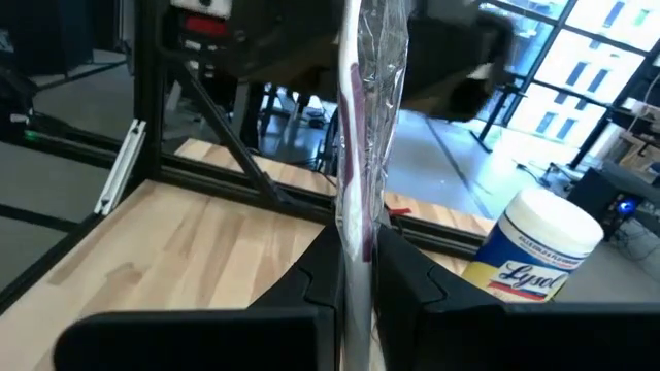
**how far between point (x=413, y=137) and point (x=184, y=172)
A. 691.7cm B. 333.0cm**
B

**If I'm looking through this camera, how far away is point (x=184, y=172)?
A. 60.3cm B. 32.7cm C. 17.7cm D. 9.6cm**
A

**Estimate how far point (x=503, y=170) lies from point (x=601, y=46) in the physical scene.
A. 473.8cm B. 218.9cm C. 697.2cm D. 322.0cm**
B

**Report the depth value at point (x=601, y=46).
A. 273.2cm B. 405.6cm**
B

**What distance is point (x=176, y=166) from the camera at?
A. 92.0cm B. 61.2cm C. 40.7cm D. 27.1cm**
B

